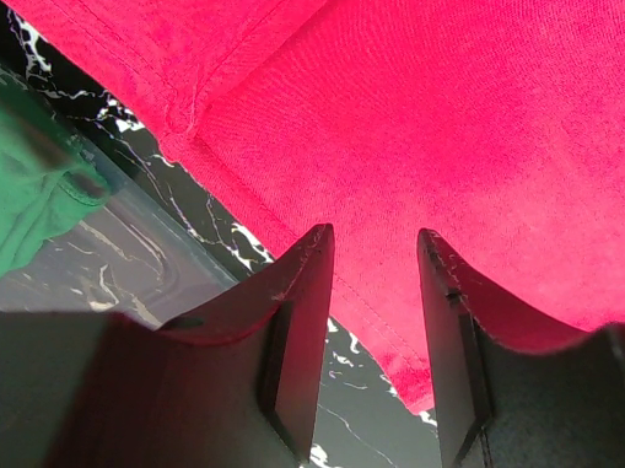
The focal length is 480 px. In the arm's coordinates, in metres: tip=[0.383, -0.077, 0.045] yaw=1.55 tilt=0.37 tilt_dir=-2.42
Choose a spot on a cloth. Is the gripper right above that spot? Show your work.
Cloth: at (520, 68)
Spot straight below the gripper: (399, 181)
Offset right in the picture ≈ 0.035 m
Offset up in the picture ≈ 0.048 m
Picture right, in the arm's axes = (cos(yaw), sin(yaw)) = (cos(1.55), sin(1.55)) = (0.021, 1.000)
Picture up, in the arm's axes = (-sin(yaw), cos(yaw)) = (-1.000, 0.021)
Move = offset right · picture right + offset up · picture up = 0.035 · (0.021, 1.000) + 0.048 · (-1.000, 0.021) = (-0.047, 0.036) m
New position = tip + move = (0.383, -0.077) + (-0.047, 0.036) = (0.336, -0.041) m
Length of the move = √((-0.047)² + 0.036²) = 0.059 m
Lined up (within 0.02 m)? 0.059 ≥ 0.02, so no
